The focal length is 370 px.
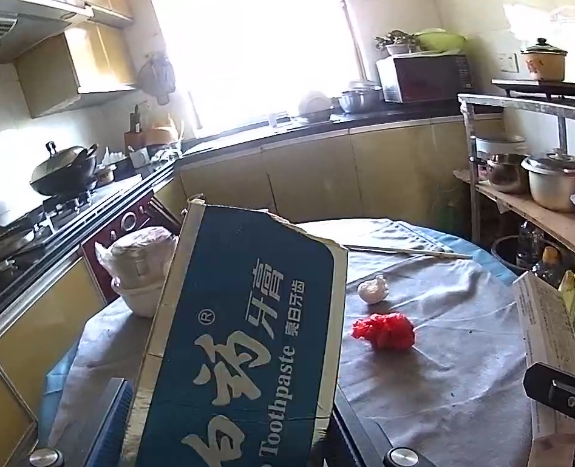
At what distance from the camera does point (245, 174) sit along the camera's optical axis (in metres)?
1.804

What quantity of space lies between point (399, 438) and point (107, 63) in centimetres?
210.8

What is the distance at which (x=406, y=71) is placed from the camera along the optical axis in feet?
5.762

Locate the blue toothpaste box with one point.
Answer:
(238, 353)

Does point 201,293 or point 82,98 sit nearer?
point 201,293

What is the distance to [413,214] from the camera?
71.93 inches

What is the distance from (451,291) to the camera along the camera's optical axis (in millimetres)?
595

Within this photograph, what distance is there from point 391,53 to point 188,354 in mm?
2130

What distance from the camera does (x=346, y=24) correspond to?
6.868 ft

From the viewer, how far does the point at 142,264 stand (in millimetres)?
670

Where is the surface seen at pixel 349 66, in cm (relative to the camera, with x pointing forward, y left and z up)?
(221.0, -42.8, 107.1)

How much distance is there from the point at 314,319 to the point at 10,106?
6.086 feet

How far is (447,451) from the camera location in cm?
32.4

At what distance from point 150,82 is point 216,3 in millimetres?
680

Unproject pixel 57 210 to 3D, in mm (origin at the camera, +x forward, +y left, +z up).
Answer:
(1186, 830, 111)

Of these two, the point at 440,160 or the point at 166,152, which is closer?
the point at 440,160

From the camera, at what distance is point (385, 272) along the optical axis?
697 mm

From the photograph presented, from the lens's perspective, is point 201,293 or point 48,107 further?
point 48,107
